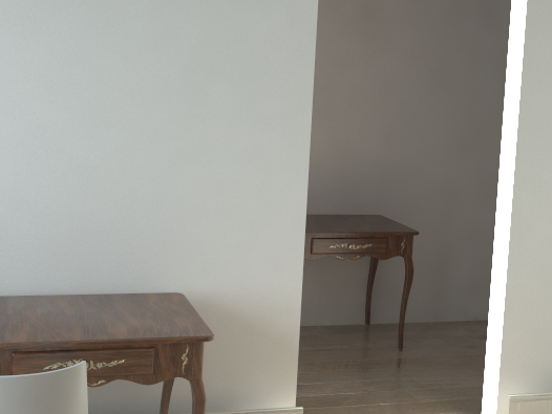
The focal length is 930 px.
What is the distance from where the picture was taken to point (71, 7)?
10.7 feet

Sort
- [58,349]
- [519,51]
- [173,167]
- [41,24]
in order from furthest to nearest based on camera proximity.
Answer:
[519,51]
[173,167]
[41,24]
[58,349]

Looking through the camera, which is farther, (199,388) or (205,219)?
(205,219)

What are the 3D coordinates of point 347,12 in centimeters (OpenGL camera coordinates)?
(41, 111, -524)

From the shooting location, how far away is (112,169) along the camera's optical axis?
339 cm

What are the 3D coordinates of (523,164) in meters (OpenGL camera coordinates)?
(1.03, 0.18, -3.87)

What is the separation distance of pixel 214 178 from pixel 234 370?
76cm

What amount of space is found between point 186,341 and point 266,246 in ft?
2.58

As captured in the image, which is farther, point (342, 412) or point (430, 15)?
point (430, 15)

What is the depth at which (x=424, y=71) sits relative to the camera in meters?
5.43

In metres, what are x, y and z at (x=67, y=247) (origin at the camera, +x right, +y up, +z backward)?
(-0.75, -0.15, -3.39)

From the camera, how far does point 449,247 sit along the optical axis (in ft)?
18.6

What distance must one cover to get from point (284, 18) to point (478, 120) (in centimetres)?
243

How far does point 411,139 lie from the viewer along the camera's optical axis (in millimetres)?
5482

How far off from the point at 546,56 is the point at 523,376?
137 centimetres

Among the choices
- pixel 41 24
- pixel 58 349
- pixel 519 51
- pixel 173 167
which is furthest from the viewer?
pixel 519 51

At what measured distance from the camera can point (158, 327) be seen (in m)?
2.99

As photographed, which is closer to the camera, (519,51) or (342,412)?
(519,51)

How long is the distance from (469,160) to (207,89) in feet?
8.55

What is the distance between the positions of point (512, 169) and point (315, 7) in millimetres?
1095

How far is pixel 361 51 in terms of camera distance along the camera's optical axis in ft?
17.4

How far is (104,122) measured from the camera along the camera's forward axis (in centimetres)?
335

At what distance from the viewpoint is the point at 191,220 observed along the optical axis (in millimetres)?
3503
